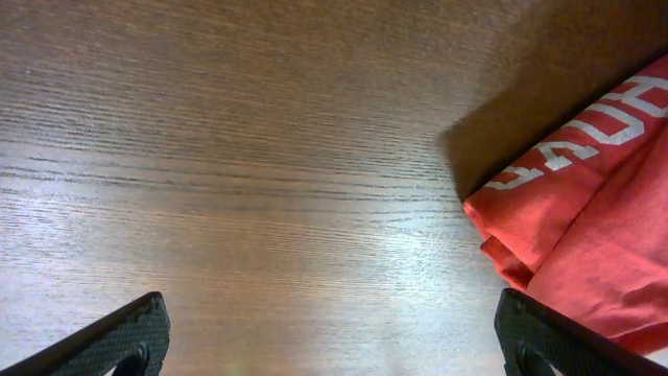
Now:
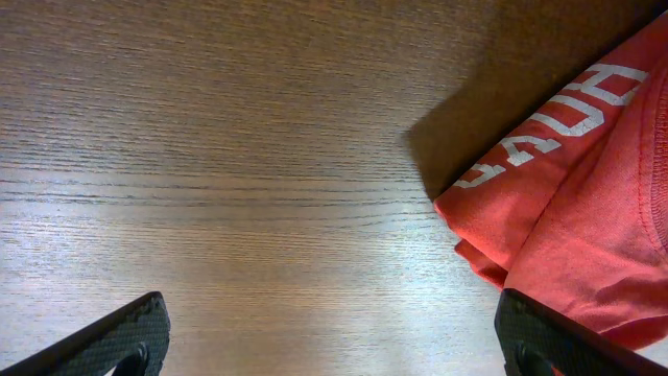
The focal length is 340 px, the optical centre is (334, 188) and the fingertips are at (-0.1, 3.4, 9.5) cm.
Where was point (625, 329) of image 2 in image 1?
[646, 331]
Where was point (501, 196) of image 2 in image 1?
[537, 199]
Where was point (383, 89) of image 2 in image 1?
[430, 88]
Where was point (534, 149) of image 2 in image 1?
[573, 155]
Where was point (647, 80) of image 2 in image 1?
out of view
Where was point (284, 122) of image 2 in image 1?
[329, 115]
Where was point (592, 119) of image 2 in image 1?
[632, 129]
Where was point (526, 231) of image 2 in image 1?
[559, 234]
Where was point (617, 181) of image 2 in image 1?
[658, 189]
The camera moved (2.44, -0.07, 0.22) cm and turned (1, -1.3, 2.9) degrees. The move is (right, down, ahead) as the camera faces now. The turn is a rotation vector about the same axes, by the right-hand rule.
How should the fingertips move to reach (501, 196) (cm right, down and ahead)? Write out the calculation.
Same point in image 1: (537, 199)
Lens distortion: small
With the camera's turn undone = (537, 199) rotated by (-1, 1.3, -2.9) degrees = (548, 195)
Disparity in x = 548 − 501 = 47 px
Pixels from centre = 548 − 334 = 214 px
Depth = (focal length × move right − pixels from centre × move ahead) ÷ disparity = (340 × 2.44 − 214 × 0.22) ÷ 47 = (829.6 − 47.08) ÷ 47 = 782.52 ÷ 47 = 16.6 cm
Right of the camera = (x − centre x) × depth ÷ focal length = (501 − 334) × 16.6 ÷ 340 = 8.2 cm
Down from the camera = (y − centre y) × depth ÷ focal length = (196 − 188) × 16.6 ÷ 340 = 0.4 cm
From the fingertips = (right, down, depth) − fingertips = (8.2, 0.4, 16.6) − (-0.1, 3.4, 9.5) = (8.3, -3.0, 7.1) cm
Between the fingers? no
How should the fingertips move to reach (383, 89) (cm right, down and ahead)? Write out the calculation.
Same point in image 1: (430, 88)
Lens distortion: small
With the camera's turn undone = (430, 88) rotated by (-1, 1.3, -2.9) degrees = (433, 89)
Disparity in x = 433 − 383 = 50 px
Pixels from centre = 433 − 334 = 99 px
Depth = (focal length × move right − pixels from centre × move ahead) ÷ disparity = (340 × 2.44 − 99 × 0.22) ÷ 50 = (829.6 − 21.78) ÷ 50 = 807.82 ÷ 50 = 16.2 cm
Right of the camera = (x − centre x) × depth ÷ focal length = (383 − 334) × 16.2 ÷ 340 = 2.3 cm
Down from the camera = (y − centre y) × depth ÷ focal length = (89 − 188) × 16.2 ÷ 340 = -4.7 cm
From the fingertips = (right, down, depth) − fingertips = (2.3, -4.7, 16.2) − (-0.1, 3.4, 9.5) = (2.4, -8.1, 6.7) cm
Between the fingers? no
